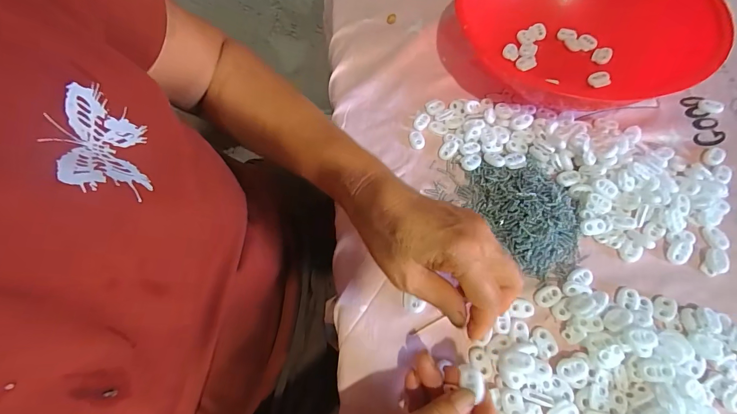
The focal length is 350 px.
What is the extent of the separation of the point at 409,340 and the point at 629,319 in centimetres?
17.2

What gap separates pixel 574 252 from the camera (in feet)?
1.031

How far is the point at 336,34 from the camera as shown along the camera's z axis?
46.3 centimetres

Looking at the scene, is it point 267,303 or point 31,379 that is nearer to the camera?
point 31,379

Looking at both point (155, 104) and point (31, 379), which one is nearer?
point (31, 379)

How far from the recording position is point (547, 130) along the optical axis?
35.8cm

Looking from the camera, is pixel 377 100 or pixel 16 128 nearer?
pixel 16 128

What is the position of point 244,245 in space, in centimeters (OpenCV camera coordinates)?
(-10.2, 3.2, 29.1)

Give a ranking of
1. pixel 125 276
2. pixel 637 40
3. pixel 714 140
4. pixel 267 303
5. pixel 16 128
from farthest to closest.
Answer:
pixel 637 40
pixel 714 140
pixel 267 303
pixel 125 276
pixel 16 128

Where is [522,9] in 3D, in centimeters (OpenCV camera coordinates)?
(18.3, -23.7, 42.1)

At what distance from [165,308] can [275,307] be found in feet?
0.411

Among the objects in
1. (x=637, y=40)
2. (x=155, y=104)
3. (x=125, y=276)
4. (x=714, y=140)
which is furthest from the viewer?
(x=637, y=40)

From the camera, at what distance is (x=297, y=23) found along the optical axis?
827 millimetres

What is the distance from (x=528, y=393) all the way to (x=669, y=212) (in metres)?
0.207

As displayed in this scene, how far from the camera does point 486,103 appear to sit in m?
0.390

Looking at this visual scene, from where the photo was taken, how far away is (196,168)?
246 millimetres

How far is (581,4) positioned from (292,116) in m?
0.369

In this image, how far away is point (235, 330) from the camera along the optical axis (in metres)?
0.279

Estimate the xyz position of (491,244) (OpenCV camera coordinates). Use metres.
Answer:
(0.086, 0.026, 0.246)

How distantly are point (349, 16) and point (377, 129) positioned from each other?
0.637 feet

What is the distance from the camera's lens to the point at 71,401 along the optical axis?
0.175 m

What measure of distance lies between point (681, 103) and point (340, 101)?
0.376 m

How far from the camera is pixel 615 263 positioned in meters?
0.313
